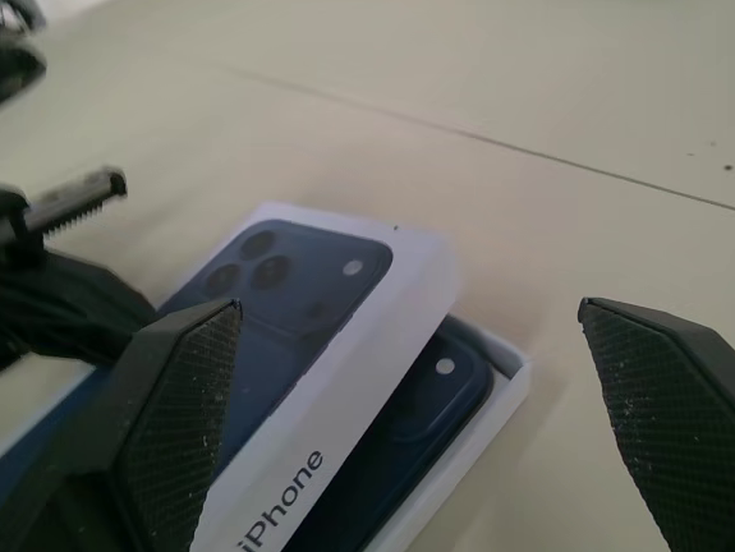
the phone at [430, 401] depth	0.16 m
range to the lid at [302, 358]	0.15 m
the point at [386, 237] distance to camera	0.18 m
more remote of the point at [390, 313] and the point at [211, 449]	the point at [390, 313]
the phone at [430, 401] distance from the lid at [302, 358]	0.04 m
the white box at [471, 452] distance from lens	0.16 m
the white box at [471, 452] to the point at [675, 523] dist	0.09 m
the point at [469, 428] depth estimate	0.16 m
